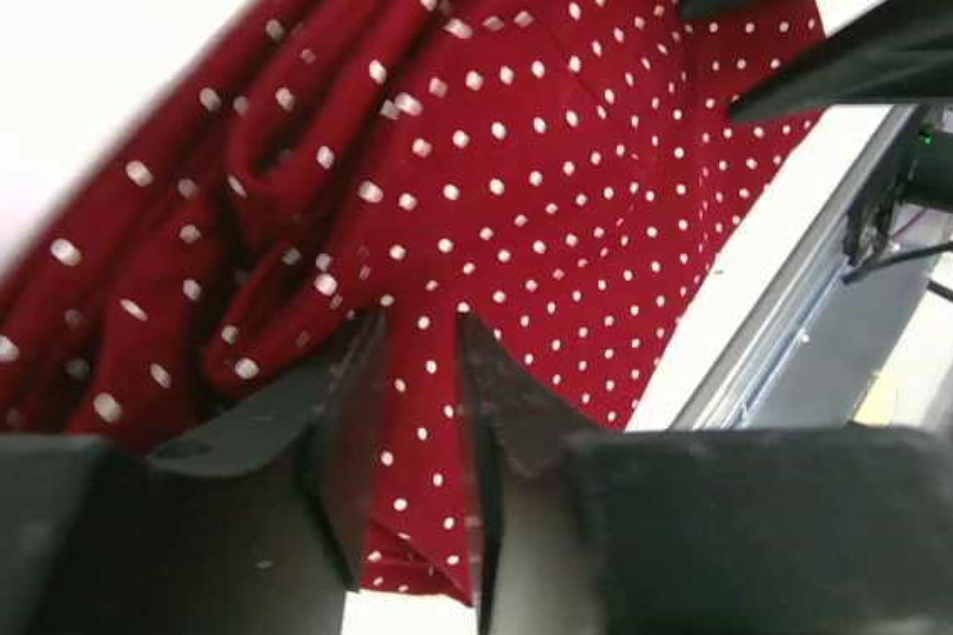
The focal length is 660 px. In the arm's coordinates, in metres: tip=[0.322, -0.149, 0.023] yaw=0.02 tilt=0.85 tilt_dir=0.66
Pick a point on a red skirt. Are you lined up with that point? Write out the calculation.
Red skirt: at (461, 113)
Spot straight below the gripper: (396, 309)
Offset right in the picture ~ 0.018 m
Offset up in the picture ~ 0.044 m
Picture right, in the arm's axes = (cos(yaw), sin(yaw)) = (cos(0.02), sin(0.02)) = (1.000, 0.020)
Picture up, in the arm's axes = (-sin(yaw), cos(yaw)) = (-0.020, 1.000)
Move = offset right * picture right + offset up * picture up = 0.018 * (1.000, 0.020) + 0.044 * (-0.020, 1.000) = (0.017, 0.044) m
Target = tip + move = (0.322, -0.149) + (0.017, 0.044) = (0.339, -0.105) m
Length of the move = sqrt(0.017**2 + 0.044**2) = 0.047 m
Lined up (within 0.02 m)? 0.047 >= 0.02, so no
